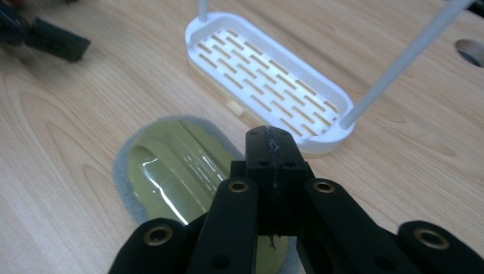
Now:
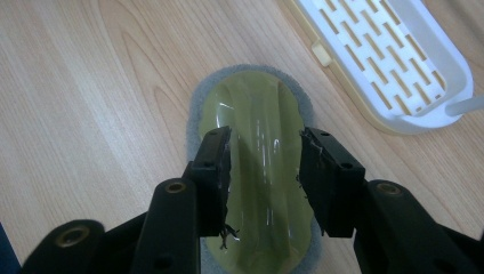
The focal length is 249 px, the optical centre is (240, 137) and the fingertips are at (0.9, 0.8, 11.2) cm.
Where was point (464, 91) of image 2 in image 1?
[348, 109]
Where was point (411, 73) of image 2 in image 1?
[308, 106]
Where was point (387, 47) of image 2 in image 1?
[284, 91]
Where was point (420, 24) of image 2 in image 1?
[303, 71]
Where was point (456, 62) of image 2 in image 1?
[335, 91]
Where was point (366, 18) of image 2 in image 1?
[262, 74]
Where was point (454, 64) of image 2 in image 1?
[335, 92]
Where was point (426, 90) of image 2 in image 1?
[324, 116]
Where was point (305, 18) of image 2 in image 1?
[213, 82]
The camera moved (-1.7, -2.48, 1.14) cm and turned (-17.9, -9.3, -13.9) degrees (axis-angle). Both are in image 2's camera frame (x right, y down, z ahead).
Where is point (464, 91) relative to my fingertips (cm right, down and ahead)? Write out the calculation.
Same point in image 1: (348, 109)
Lens distortion: small
Corrected for the turn = (348, 109) rotated by (17.9, 9.3, 13.9) degrees = (426, 57)
Parallax in x = 426 - 464 = -38 px
Pixels from centre = 426 - 240 = 186 px
Depth = (focal length × move right - pixels from centre × move ahead) / parallax = (249 × (-1.7) - 186 × 1.14) / (-38) = (-423.3 - 212.04) / (-38) = -635.34 / (-38) = 16.7 cm
Right of the camera = (x - centre x) × depth / focal length = (464 - 240) × 16.7 / 249 = 15.0 cm
Down from the camera = (y - centre y) × depth / focal length = (91 - 137) × 16.7 / 249 = -3.1 cm
Offset = (right, down, depth) - fingertips = (15.0, -3.1, 16.7) - (0.9, 0.8, 11.2) = (14.1, -3.9, 5.5) cm
Would the fingertips close on that exact spot? no
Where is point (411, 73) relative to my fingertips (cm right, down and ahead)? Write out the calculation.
Same point in image 1: (308, 106)
Lens distortion: small
Corrected for the turn = (308, 106) rotated by (17.9, 9.3, 13.9) degrees = (379, 43)
Parallax in x = 379 - 411 = -32 px
Pixels from centre = 379 - 240 = 139 px
Depth = (focal length × move right - pixels from centre × move ahead) / parallax = (249 × (-1.7) - 139 × 1.14) / (-32) = (-423.3 - 158.46) / (-32) = -581.76 / (-32) = 18.2 cm
Right of the camera = (x - centre x) × depth / focal length = (411 - 240) × 18.2 / 249 = 12.5 cm
Down from the camera = (y - centre y) × depth / focal length = (73 - 137) × 18.2 / 249 = -4.7 cm
Offset = (right, down, depth) - fingertips = (12.5, -4.7, 18.2) - (0.9, 0.8, 11.2) = (11.6, -5.5, 7.0) cm
Would the fingertips close on that exact spot? no
